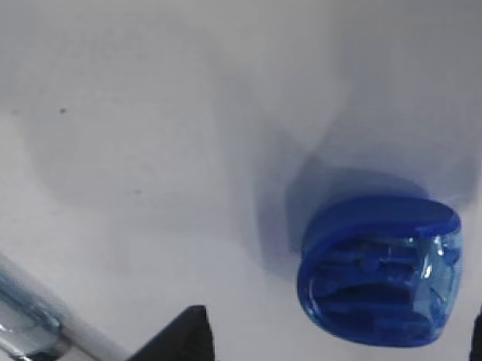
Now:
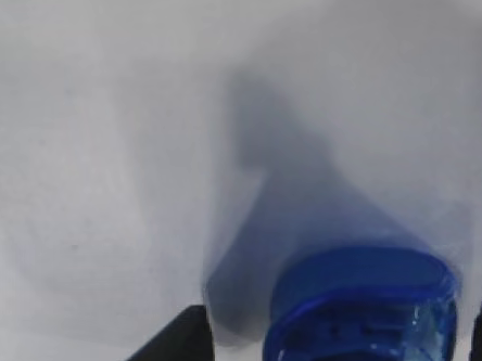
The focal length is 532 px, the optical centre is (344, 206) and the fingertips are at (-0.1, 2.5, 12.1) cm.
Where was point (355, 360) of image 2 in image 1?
[375, 290]
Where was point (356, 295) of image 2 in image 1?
[376, 230]
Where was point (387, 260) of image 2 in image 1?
[402, 204]
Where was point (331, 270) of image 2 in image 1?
[355, 211]
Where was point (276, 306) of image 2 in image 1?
[307, 243]
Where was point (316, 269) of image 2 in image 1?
[342, 211]
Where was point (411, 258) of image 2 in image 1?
[424, 202]
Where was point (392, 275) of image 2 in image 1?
[406, 215]
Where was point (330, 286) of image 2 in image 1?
[354, 222]
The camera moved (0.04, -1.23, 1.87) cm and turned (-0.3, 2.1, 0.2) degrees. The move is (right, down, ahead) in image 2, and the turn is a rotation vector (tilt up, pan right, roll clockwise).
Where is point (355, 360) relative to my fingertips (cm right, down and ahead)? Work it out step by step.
Match in image 1: (375, 290)
Lens distortion: small
Without the rotation = (375, 290) rotated by (0.3, -2.1, -0.2) degrees = (356, 287)
Shift in y = 287 - 360 = -73 px
Pixels from centre = 287 - 206 = 81 px
Depth = (focal length × move down - pixels from centre × move ahead) / shift = (532 × (-1.23) - 81 × 1.87) / (-73) = (-654.36 - 151.47) / (-73) = -805.83 / (-73) = 11.0 cm
Right of the camera = (x - centre x) × depth / focal length = (355 - 344) × 11.0 / 532 = 0.2 cm
Down from the camera = (y - centre y) × depth / focal length = (360 - 206) × 11.0 / 532 = 3.2 cm
From the fingertips = (right, down, depth) - fingertips = (0.2, 3.2, 11.0) - (-0.1, 2.5, 12.1) = (0.3, 0.7, -1.1) cm
Between the fingers? yes
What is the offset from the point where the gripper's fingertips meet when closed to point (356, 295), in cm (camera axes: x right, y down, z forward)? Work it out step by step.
Match in image 1: (376, 230)
Lens distortion: small
Without the rotation = (376, 230) rotated by (0.3, -2.1, -0.2) degrees = (357, 227)
Shift in y = 227 - 295 = -68 px
Pixels from centre = 227 - 206 = 21 px
Depth = (focal length × move down - pixels from centre × move ahead) / shift = (532 × (-1.23) - 21 × 1.87) / (-68) = (-654.36 - 39.27) / (-68) = -693.63 / (-68) = 10.2 cm
Right of the camera = (x - centre x) × depth / focal length = (356 - 344) × 10.2 / 532 = 0.2 cm
Down from the camera = (y - centre y) × depth / focal length = (295 - 206) × 10.2 / 532 = 1.7 cm
From the fingertips = (right, down, depth) - fingertips = (0.2, 1.7, 10.2) - (-0.1, 2.5, 12.1) = (0.3, -0.8, -1.9) cm
Between the fingers? maybe
